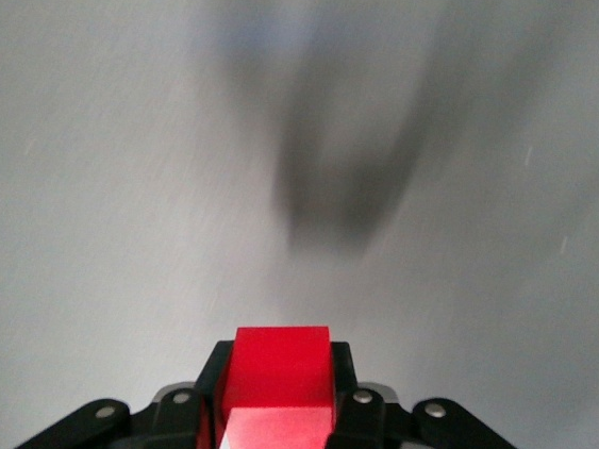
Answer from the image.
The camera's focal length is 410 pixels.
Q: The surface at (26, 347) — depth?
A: approximately 0.218 meters
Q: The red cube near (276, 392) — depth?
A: approximately 0.122 meters
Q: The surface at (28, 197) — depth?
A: approximately 0.170 meters
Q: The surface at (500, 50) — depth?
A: approximately 0.141 meters
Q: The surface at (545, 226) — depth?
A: approximately 0.178 meters
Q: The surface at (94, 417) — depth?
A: approximately 0.106 meters
